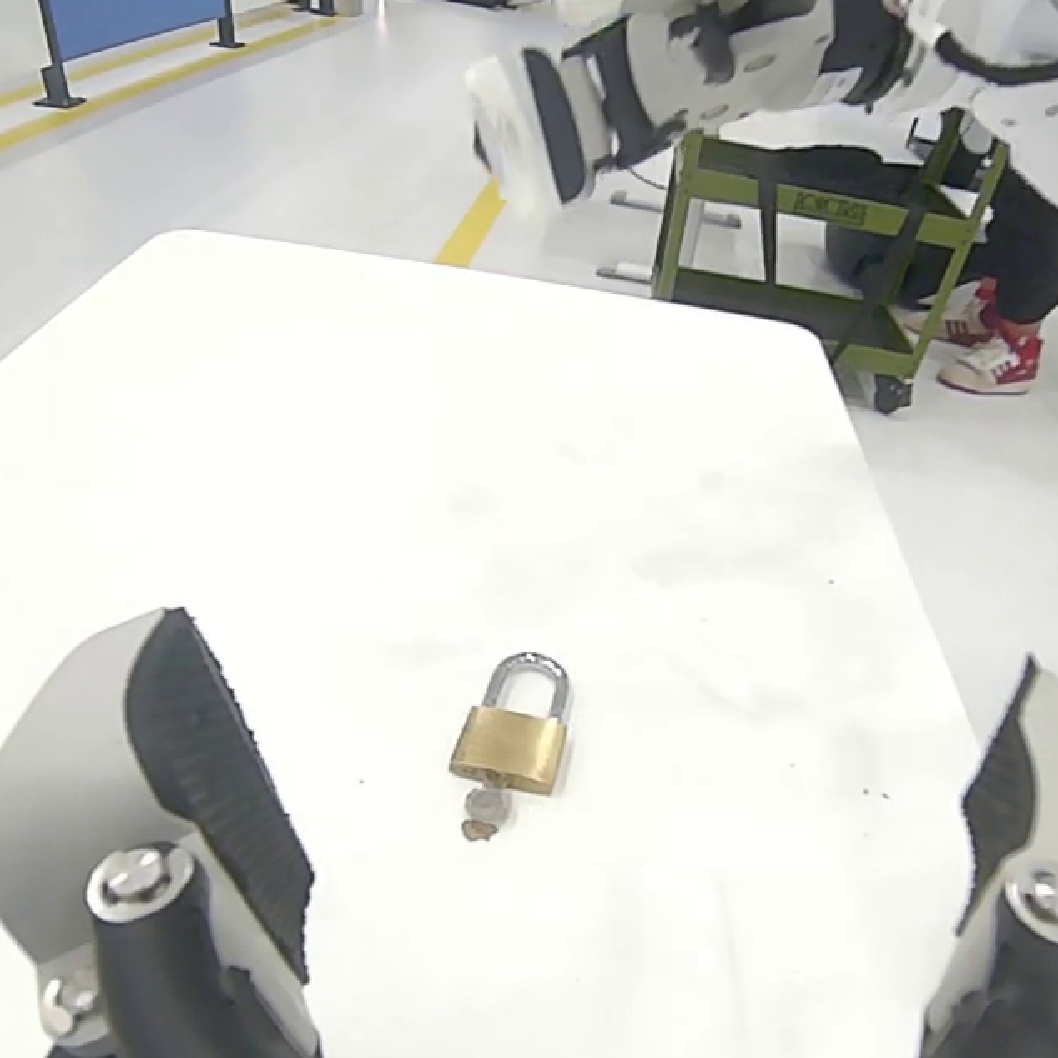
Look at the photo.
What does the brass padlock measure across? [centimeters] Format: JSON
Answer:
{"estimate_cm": 4.1}
